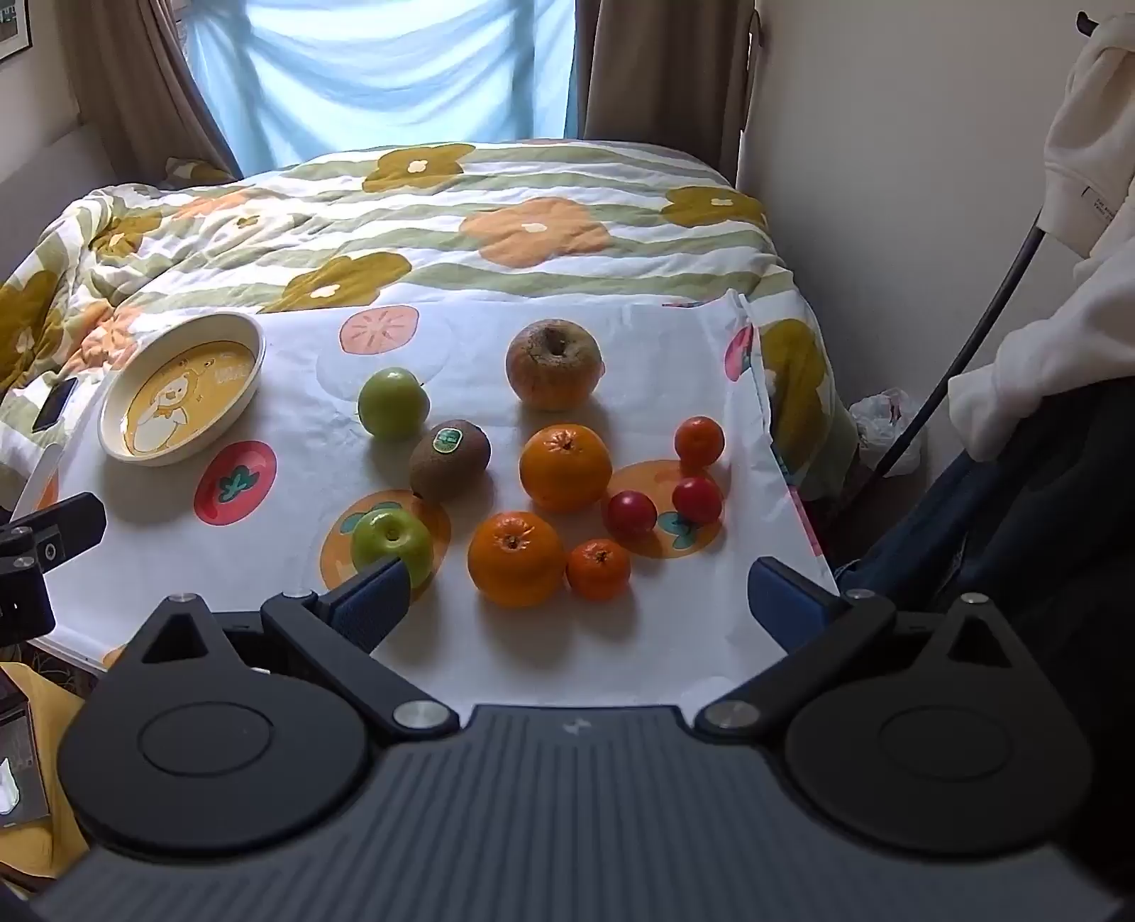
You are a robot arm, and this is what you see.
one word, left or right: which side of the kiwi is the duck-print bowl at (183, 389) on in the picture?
left

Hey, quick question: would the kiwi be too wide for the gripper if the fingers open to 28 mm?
yes

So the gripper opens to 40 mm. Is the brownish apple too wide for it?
yes

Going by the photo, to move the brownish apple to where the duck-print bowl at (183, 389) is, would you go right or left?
left

